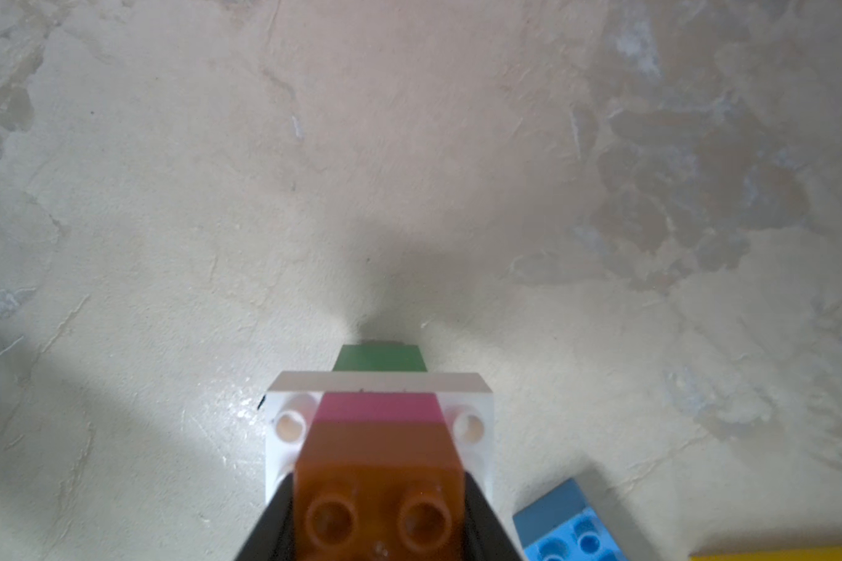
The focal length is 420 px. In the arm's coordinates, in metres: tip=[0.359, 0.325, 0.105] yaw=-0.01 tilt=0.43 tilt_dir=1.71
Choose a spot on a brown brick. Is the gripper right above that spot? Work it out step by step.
Brown brick: at (377, 532)
Where the gripper would land: (382, 502)
Offset right in the picture ≈ 0.000 m
Offset up in the picture ≈ 0.001 m
Picture right, in the arm's axes = (cos(yaw), sin(yaw)) = (cos(-0.01), sin(-0.01)) = (1.000, -0.010)
Picture up, in the arm's axes = (-sin(yaw), cos(yaw)) = (0.010, 1.000)
Move = offset right · picture right + offset up · picture up = 0.000 · (1.000, -0.010) + 0.001 · (0.010, 1.000) = (0.000, 0.001) m
New position = tip + move = (0.359, 0.325) + (0.000, 0.001) = (0.359, 0.326) m
Distance to move = √(0.000² + 0.001²) = 0.001 m
Lined up (within 0.02 m)? 0.001 < 0.02, so yes
